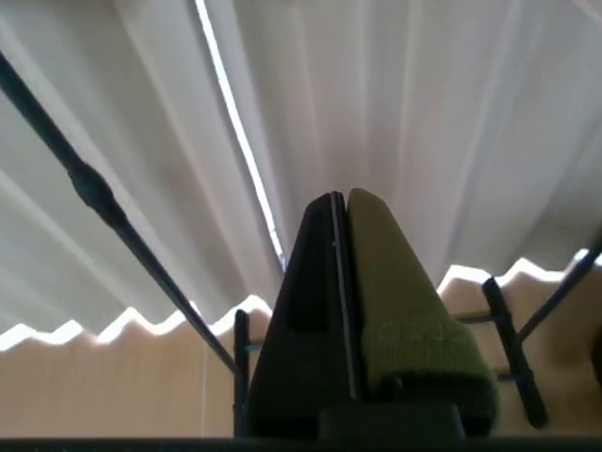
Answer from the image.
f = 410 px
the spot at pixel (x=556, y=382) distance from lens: 1013 millimeters.
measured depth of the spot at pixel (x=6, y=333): 1243 millimeters.
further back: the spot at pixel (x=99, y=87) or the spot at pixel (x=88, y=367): The spot at pixel (x=88, y=367).
